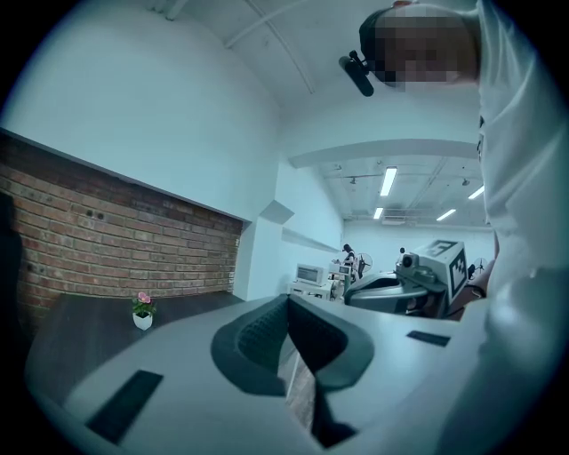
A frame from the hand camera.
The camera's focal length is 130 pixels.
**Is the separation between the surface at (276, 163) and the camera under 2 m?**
Yes

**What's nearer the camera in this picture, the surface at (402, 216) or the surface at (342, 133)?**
The surface at (342, 133)

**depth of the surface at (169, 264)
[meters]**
About 0.711 m

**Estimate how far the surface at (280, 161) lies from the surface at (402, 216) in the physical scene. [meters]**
About 4.891 m

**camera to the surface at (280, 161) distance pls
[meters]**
About 1.200 m

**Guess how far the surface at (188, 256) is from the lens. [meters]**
About 0.834 m

